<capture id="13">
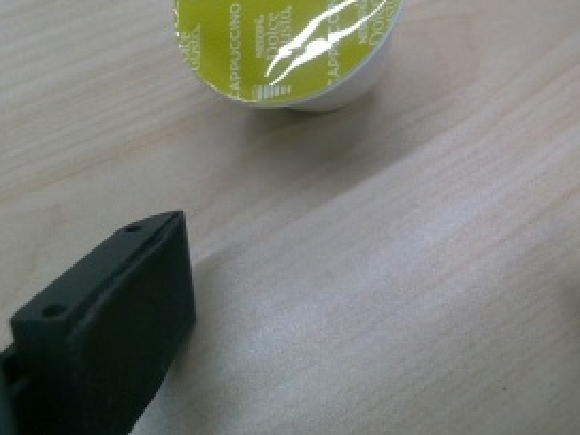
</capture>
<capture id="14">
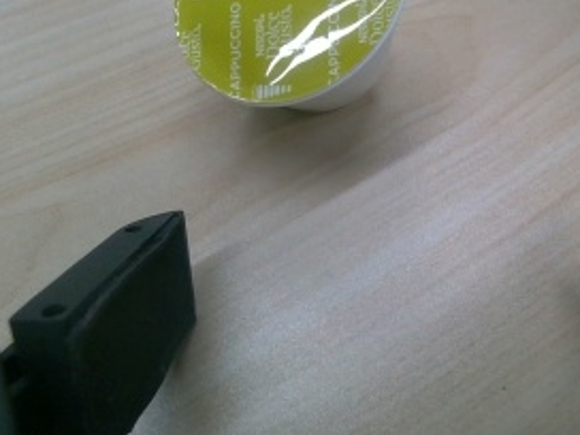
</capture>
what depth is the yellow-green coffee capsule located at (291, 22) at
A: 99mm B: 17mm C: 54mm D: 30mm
A: 99mm
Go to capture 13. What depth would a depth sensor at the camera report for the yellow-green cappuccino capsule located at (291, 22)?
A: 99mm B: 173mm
A: 99mm
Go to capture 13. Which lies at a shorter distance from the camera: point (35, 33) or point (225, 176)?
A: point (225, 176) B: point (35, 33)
A: point (225, 176)
